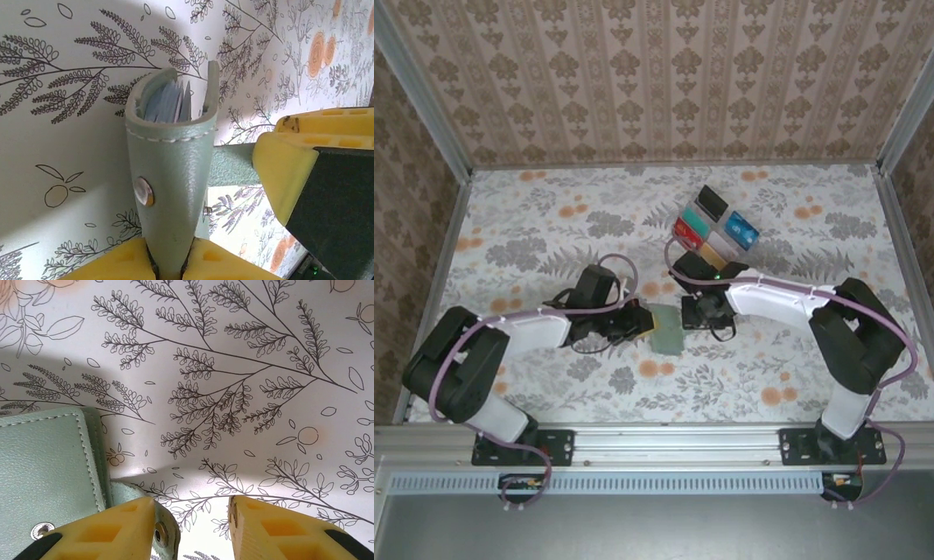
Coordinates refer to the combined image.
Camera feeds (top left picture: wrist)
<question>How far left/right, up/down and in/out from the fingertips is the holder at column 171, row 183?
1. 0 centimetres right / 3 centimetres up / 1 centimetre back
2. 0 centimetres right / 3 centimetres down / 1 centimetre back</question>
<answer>1. 0 centimetres right / 3 centimetres up / 1 centimetre back</answer>
